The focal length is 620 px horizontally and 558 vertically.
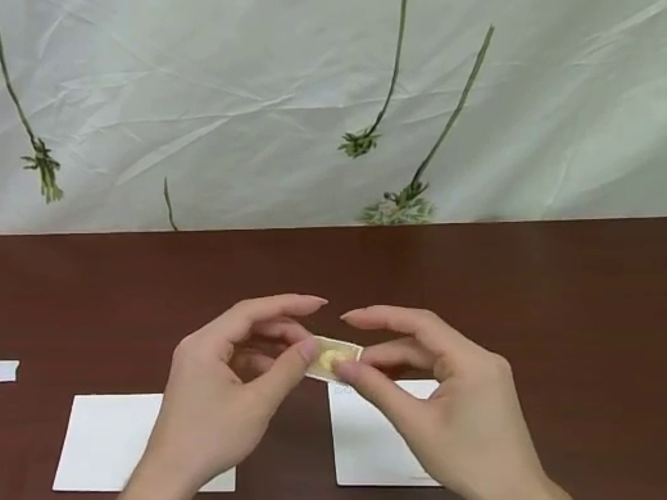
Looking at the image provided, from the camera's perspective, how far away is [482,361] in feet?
1.052

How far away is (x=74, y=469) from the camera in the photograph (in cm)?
45.5

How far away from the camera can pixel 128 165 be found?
1.875 ft

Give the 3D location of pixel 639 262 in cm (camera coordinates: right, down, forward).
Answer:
(32.2, 1.7, 73.2)

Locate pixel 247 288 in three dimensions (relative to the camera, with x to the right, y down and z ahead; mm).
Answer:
(-96, 48, 681)

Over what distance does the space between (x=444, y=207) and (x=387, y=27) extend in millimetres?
265

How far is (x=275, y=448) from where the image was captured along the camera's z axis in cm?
49.0

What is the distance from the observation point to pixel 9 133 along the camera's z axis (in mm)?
540

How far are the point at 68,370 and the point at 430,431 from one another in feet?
1.181

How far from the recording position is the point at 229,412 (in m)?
0.303

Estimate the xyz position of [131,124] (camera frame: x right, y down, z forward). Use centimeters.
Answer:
(-17.7, -12.3, 52.9)

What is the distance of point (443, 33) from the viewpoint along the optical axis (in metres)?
0.471

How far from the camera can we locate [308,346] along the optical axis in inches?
13.56

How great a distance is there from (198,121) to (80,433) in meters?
0.310

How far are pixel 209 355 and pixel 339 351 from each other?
0.258 feet

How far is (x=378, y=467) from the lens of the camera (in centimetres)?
48.4

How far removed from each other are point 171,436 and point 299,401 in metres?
0.240
